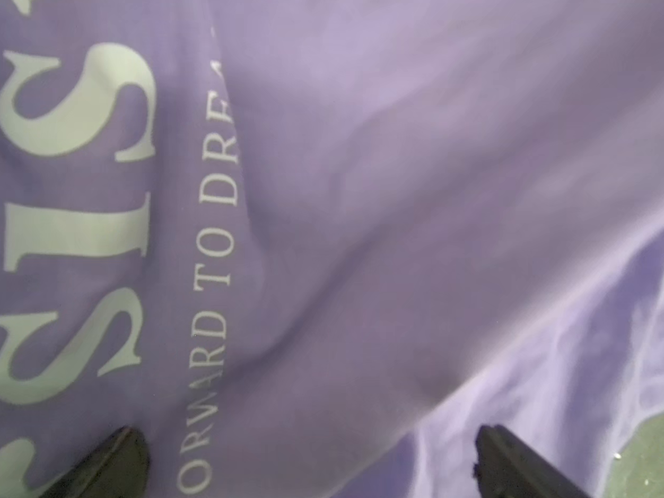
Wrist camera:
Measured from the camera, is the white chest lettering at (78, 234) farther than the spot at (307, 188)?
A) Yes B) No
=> B) No
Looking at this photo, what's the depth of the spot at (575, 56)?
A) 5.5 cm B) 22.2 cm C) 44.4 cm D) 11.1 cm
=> D) 11.1 cm
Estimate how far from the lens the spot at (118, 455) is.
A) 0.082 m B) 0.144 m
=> A) 0.082 m
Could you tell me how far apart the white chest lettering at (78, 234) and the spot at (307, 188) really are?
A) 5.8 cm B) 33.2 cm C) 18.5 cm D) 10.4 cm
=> A) 5.8 cm
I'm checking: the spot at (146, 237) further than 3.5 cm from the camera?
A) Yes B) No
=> A) Yes
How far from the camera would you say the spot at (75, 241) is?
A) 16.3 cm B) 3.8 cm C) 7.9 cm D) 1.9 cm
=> C) 7.9 cm
